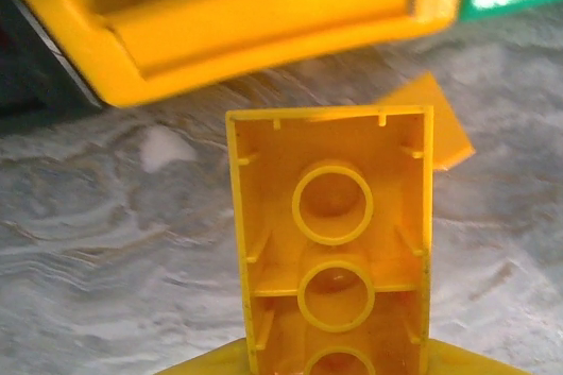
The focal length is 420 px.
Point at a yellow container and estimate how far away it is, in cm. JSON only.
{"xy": [155, 26], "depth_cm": 12.0}
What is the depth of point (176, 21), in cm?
12.1
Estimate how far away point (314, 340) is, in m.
0.08
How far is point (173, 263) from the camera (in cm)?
17.3
